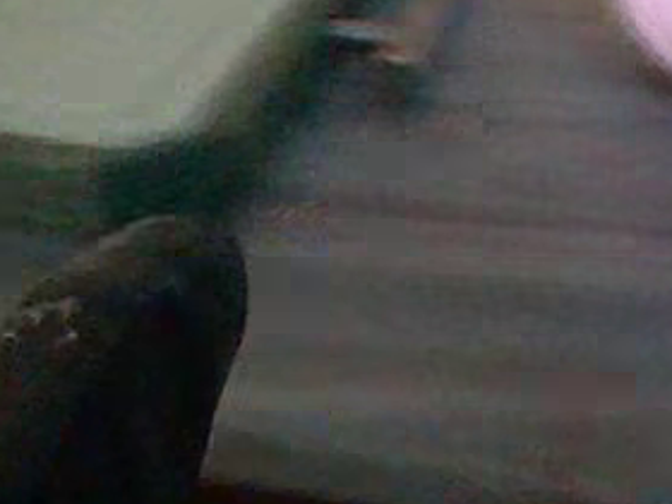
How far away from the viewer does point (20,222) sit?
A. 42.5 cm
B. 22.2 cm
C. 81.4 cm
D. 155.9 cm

B.

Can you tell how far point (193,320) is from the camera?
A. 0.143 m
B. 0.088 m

B.

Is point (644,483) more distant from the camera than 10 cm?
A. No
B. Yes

B.

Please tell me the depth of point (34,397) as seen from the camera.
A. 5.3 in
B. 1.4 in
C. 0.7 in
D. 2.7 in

D.

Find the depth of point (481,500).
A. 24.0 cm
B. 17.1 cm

B.

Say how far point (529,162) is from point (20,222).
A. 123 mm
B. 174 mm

A.

